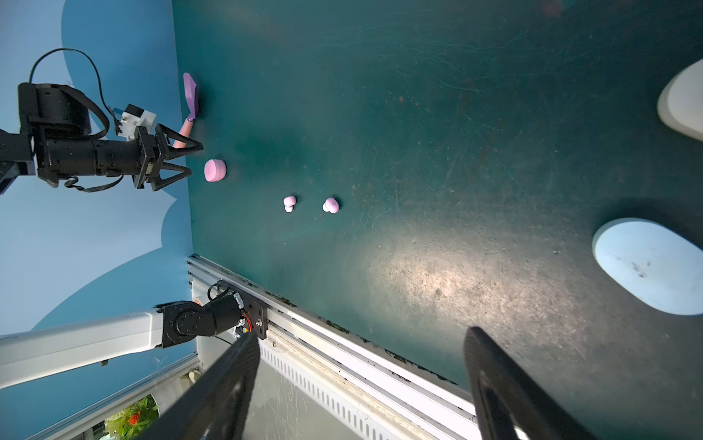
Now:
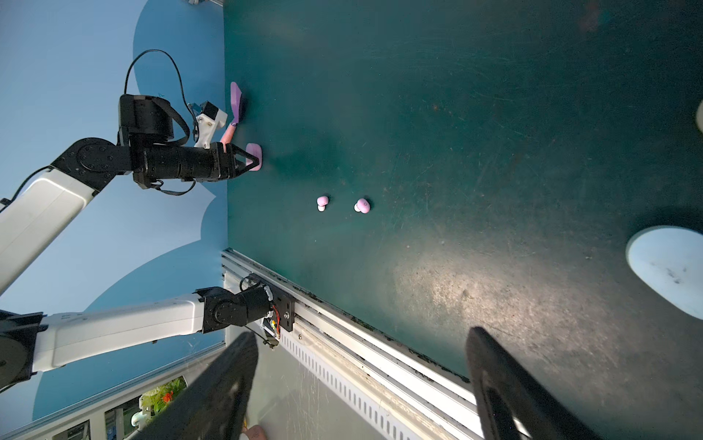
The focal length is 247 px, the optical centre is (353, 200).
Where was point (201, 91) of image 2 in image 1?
[151, 83]
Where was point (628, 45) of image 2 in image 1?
[591, 31]
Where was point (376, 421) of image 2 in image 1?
[355, 425]
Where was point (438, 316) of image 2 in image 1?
[412, 316]
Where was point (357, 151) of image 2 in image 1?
[324, 147]
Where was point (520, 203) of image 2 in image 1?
[489, 198]
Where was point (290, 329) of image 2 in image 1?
[264, 336]
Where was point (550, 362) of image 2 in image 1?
[522, 357]
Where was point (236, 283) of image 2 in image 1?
[204, 291]
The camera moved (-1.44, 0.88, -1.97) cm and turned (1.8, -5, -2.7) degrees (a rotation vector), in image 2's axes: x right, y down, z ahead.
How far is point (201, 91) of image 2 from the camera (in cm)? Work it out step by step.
Same point in image 1: (151, 83)
Lens distortion: small, but non-square pixels can throw off triangulation
Depth ≈ 70.5 cm
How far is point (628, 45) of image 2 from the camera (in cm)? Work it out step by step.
Same point in image 1: (591, 31)
Lens distortion: small, but non-square pixels can throw off triangulation
Depth ≈ 18.3 cm
